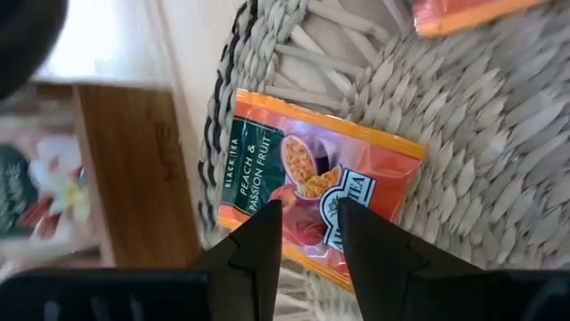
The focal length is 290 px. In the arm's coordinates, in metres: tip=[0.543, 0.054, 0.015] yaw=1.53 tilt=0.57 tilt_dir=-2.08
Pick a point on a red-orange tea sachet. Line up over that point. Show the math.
Red-orange tea sachet: at (311, 193)
Where the gripper would land: (313, 213)
Offset right in the image ≈ 0.000 m
Offset up in the image ≈ 0.008 m
Image right, in the arm's axes = (cos(yaw), sin(yaw)) = (cos(1.53), sin(1.53)) = (0.041, 0.999)
Image up, in the arm's axes = (-sin(yaw), cos(yaw)) = (-0.999, 0.041)
Move = offset right × image right + offset up × image up = 0.000 × (0.041, 0.999) + 0.008 × (-0.999, 0.041) = (-0.008, 0.000) m
New position = tip + move = (0.543, 0.054) + (-0.008, 0.000) = (0.535, 0.054) m
Distance to move = √((-0.008)² + 0.000²) = 0.008 m
Lined up before moving (within 0.02 m)? 0.008 < 0.02, so yes
